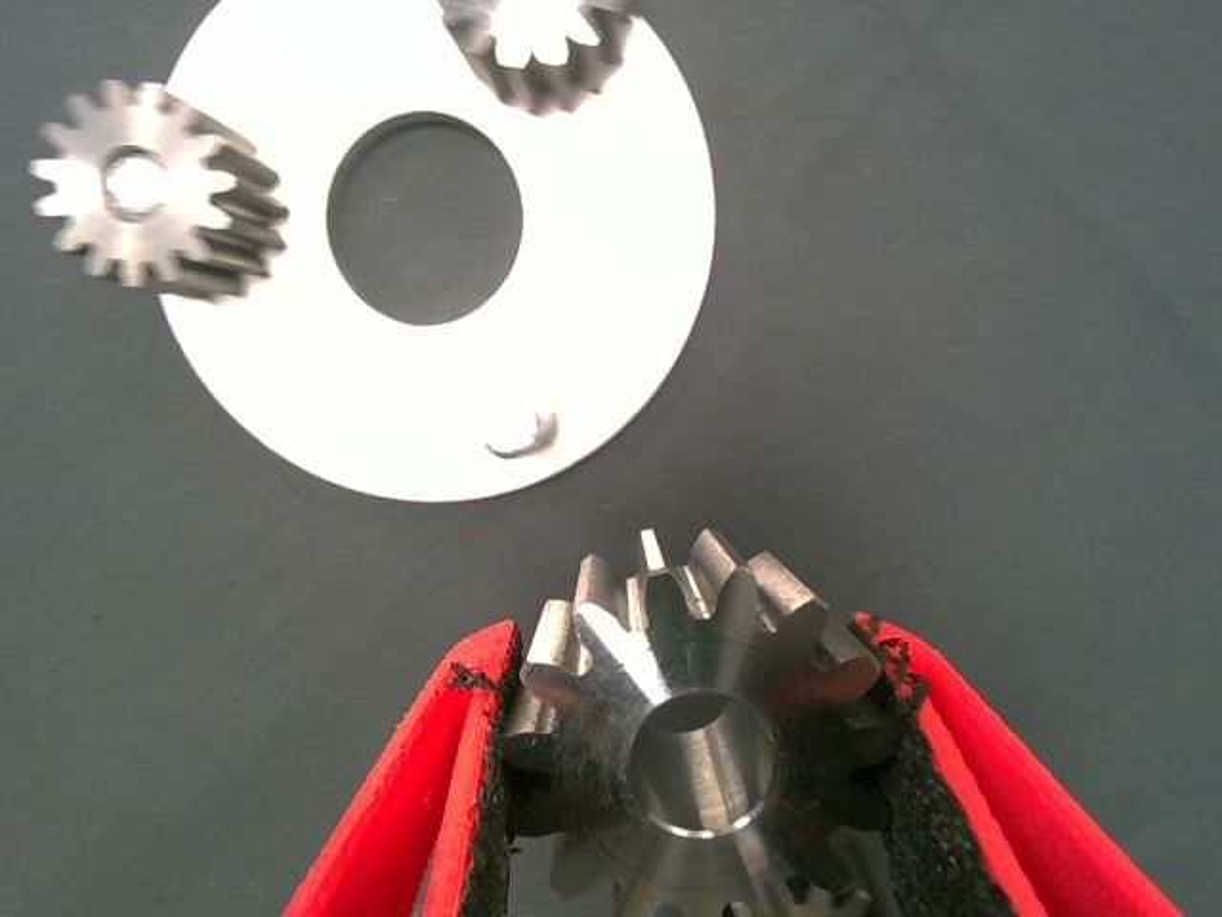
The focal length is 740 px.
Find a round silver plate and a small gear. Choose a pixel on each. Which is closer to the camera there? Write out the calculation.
Round silver plate: pixel (384, 405), depth: about 18.1 cm
Small gear: pixel (167, 209), depth: about 15.0 cm
Comparison: 15.0 < 18.1
Answer: small gear
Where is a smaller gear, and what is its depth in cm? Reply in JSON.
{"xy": [545, 52], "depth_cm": 14.6}
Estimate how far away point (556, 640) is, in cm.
8.2
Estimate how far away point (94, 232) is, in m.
0.151
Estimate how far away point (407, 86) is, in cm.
17.2
